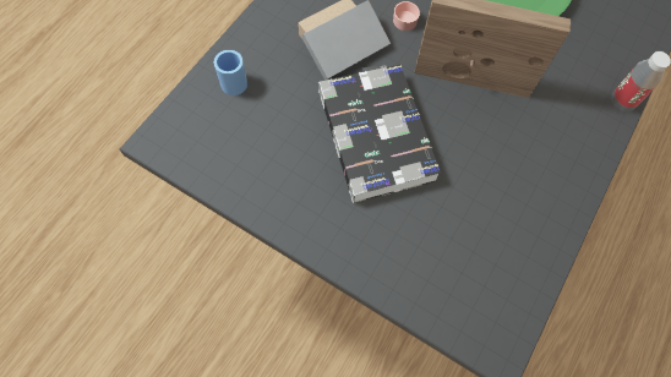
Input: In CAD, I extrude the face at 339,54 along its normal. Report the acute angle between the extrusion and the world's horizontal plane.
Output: approximately 60°
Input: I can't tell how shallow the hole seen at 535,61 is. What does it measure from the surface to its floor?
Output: approximately 1 cm
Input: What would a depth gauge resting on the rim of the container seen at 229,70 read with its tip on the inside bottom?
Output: approximately 6 cm
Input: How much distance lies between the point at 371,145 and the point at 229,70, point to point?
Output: approximately 28 cm
